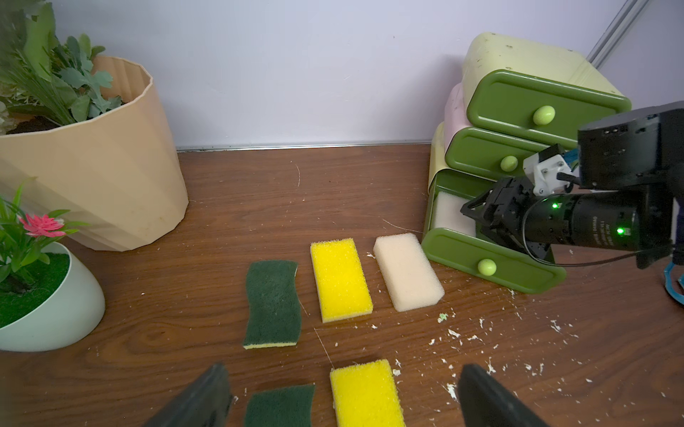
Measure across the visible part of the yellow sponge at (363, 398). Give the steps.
Physical size: about 7.1 cm
Endpoints: (333, 405), (397, 392)
Size in the image = sqrt((397 - 333)^2 + (405 - 392)^2) = 65 px
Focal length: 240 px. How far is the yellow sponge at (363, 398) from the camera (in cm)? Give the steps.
Distance from the camera = focal length * physical size / size in the image = 240 * 7.1 / 65 = 26.2 cm
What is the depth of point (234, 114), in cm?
50.7
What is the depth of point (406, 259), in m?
0.372
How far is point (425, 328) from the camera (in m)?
0.334
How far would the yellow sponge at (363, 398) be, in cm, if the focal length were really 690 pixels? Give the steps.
Distance from the camera = focal length * physical size / size in the image = 690 * 7.1 / 65 = 75.4 cm
